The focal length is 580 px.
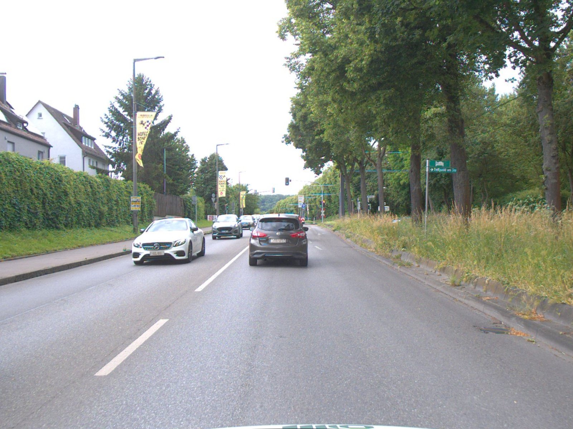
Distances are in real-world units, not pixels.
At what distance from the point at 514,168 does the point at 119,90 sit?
39.1 meters

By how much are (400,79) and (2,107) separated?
147 ft

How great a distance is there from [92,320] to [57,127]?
62937 millimetres

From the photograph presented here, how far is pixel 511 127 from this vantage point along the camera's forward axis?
4342 cm

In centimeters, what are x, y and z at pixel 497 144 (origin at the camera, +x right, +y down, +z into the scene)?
(1859, -587, 5050)

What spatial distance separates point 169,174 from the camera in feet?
199

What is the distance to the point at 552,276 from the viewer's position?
8.64 m

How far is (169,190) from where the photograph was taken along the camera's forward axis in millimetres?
59620

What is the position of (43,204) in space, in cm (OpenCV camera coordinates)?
(-1129, -45, 2715)

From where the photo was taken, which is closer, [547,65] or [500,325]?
[500,325]

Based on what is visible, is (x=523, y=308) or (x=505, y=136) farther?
(x=505, y=136)

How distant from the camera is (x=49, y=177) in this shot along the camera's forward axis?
2791cm

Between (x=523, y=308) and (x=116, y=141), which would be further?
(x=116, y=141)

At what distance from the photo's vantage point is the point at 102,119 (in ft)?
189

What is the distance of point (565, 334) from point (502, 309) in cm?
188

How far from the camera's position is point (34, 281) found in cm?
1495

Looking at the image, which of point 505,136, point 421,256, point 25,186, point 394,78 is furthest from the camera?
point 505,136

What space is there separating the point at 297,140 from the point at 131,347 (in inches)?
1533

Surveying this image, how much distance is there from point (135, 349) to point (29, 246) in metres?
17.5

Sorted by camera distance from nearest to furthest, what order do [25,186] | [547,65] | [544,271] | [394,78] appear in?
[544,271] → [547,65] → [394,78] → [25,186]

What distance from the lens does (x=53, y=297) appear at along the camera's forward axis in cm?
1151

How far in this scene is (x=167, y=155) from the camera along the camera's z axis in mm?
71683

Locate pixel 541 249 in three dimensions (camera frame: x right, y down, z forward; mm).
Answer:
(4232, 558, 9527)
